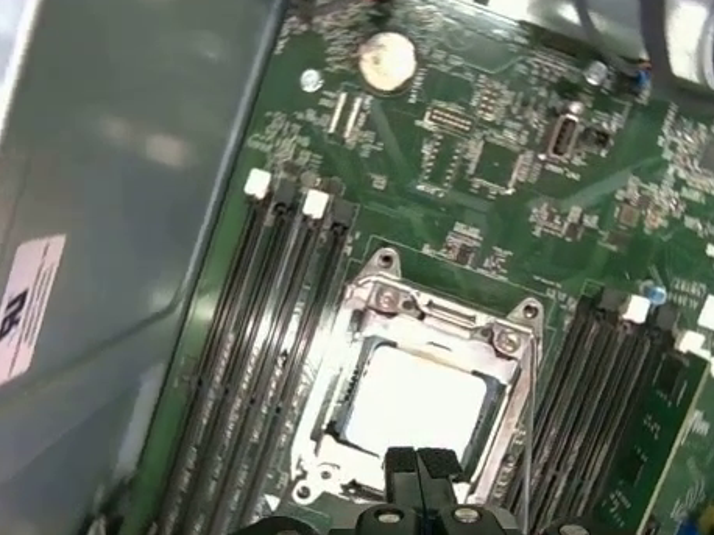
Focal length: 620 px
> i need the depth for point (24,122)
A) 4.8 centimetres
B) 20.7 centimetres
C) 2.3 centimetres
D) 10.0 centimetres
D) 10.0 centimetres
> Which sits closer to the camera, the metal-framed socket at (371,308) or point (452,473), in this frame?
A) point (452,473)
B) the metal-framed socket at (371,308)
A) point (452,473)
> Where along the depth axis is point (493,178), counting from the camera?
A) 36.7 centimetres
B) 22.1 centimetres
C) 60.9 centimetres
B) 22.1 centimetres
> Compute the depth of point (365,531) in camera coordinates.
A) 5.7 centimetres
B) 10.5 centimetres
B) 10.5 centimetres
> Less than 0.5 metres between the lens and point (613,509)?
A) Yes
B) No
A) Yes
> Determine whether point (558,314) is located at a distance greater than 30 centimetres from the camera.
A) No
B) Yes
A) No
